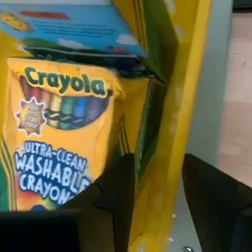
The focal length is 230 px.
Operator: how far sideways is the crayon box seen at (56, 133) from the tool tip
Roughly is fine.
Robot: Maybe 5 centimeters to the left.
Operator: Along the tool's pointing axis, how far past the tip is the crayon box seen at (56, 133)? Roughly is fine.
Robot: 1 centimeter in the pointing direction.
